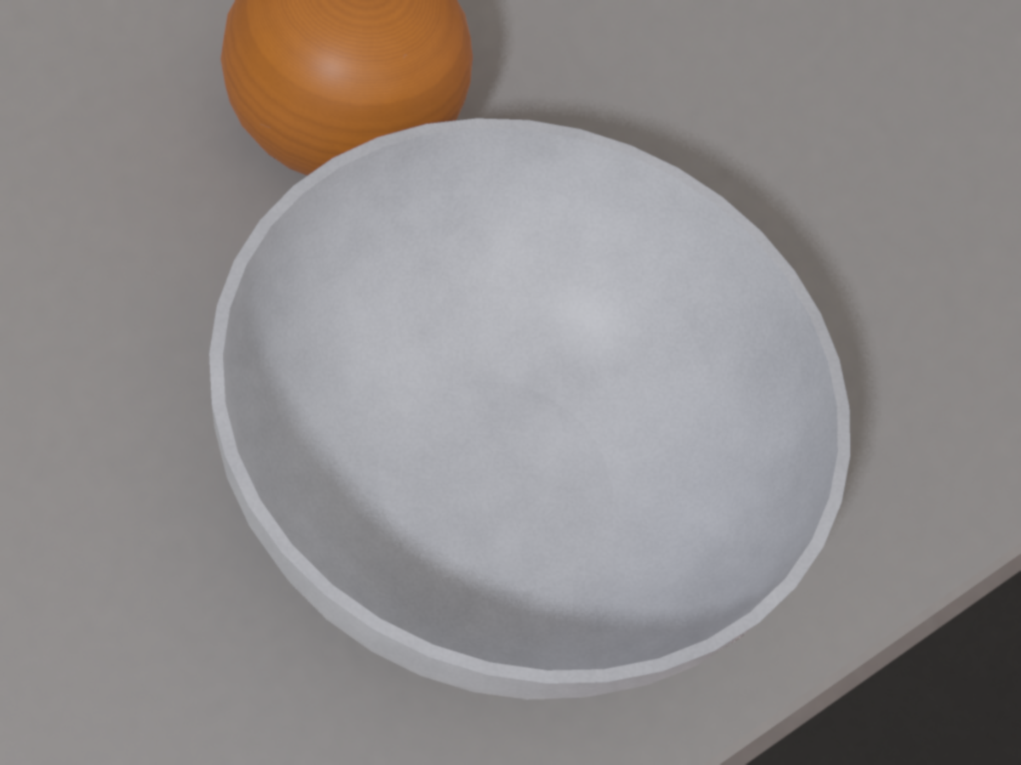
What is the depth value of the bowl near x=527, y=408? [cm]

58.5

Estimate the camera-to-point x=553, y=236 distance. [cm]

58.7

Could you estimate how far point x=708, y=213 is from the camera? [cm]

56.9

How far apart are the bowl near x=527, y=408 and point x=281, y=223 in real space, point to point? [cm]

8.6

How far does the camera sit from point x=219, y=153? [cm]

61.2

